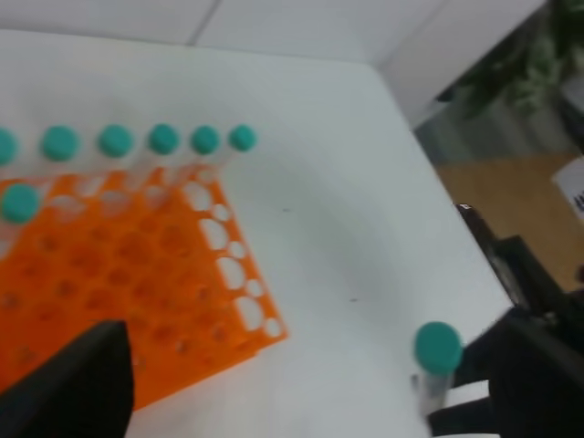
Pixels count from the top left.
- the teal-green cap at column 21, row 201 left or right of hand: left
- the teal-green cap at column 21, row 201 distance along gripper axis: 19.6 cm
